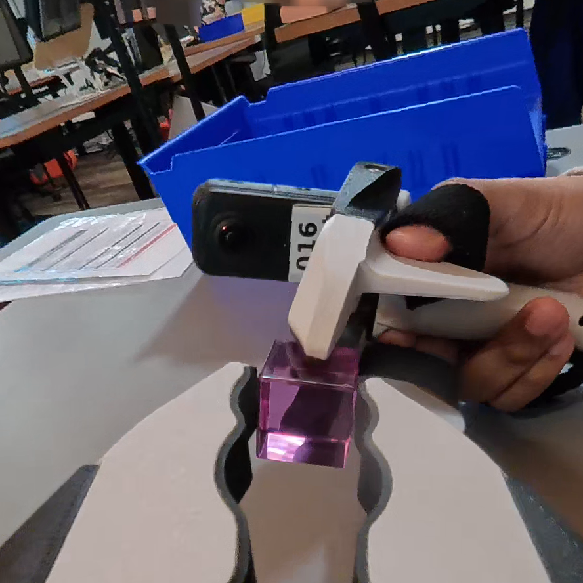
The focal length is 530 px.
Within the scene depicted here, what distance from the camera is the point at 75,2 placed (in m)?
1.214

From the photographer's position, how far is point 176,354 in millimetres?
382

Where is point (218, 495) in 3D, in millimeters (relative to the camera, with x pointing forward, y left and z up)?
(83, 12, -34)

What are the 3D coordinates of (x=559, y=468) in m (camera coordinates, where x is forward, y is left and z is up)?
(0.207, -0.113, -0.075)

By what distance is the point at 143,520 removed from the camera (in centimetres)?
7.8

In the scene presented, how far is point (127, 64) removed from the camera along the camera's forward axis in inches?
46.42

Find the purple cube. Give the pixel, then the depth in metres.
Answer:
(308,413), 0.127 metres

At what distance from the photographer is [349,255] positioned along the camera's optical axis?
0.510 feet

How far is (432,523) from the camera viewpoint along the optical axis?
0.076 m

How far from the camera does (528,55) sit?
51.5 centimetres

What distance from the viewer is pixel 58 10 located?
1.114 metres
